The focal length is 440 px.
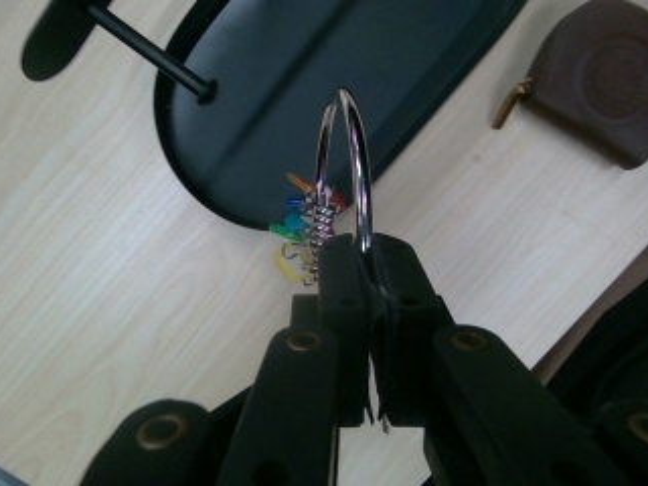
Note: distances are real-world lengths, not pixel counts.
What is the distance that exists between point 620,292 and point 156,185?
402 millimetres

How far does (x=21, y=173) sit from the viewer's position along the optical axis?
292 millimetres

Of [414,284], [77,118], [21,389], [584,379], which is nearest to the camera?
[414,284]

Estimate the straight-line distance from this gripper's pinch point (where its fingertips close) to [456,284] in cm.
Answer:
24.1

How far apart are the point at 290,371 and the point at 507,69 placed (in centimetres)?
31.5

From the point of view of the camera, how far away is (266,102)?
298 millimetres

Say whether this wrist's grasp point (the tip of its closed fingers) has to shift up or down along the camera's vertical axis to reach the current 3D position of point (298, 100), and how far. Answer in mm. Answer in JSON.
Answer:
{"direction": "up", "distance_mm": 105}

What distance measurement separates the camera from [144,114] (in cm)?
29.3

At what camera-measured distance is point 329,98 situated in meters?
0.302

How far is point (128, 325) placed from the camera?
31.6 centimetres

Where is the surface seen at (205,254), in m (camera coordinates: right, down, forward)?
(-0.084, 0.008, 0.312)

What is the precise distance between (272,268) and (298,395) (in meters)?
0.262

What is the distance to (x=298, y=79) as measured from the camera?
11.71 inches

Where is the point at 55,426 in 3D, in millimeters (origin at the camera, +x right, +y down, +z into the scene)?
(-200, 137, 323)

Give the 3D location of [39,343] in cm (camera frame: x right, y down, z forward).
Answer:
(-20.4, 7.2, 31.2)

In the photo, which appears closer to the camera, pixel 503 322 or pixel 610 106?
pixel 610 106

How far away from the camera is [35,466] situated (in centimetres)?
32.7

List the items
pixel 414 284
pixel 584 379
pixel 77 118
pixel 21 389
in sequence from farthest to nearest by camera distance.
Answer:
pixel 584 379, pixel 21 389, pixel 77 118, pixel 414 284

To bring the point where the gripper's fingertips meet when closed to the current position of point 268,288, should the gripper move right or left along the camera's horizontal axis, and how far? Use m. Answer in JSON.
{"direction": "left", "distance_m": 0.049}

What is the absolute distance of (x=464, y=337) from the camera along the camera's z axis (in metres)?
0.074

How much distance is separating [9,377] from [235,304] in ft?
0.564

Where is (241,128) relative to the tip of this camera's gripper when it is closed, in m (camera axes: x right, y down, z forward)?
(-0.065, -0.086, 0.186)

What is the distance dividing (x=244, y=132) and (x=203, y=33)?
0.068 m

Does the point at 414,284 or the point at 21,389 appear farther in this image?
the point at 21,389

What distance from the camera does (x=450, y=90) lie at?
309 millimetres

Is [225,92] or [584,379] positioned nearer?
[225,92]

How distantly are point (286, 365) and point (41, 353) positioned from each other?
12.69 inches
